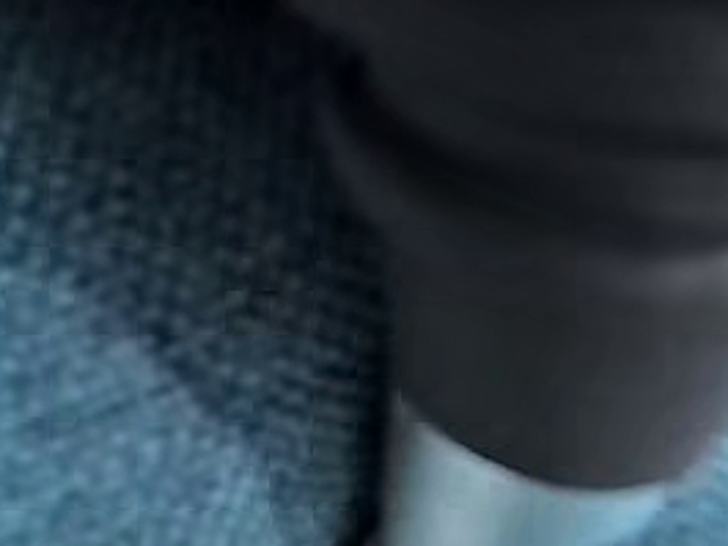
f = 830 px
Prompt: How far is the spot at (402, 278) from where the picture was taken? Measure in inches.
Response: I'd say 2.5 inches.

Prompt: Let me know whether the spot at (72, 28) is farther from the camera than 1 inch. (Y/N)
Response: Y

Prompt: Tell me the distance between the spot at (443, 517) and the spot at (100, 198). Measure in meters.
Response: It's about 0.040 meters.

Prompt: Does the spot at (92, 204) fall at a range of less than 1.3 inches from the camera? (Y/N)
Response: N

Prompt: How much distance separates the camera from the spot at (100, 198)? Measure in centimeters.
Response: About 6.4 centimeters.

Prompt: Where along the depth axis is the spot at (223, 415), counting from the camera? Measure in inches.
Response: The depth is 2.6 inches.

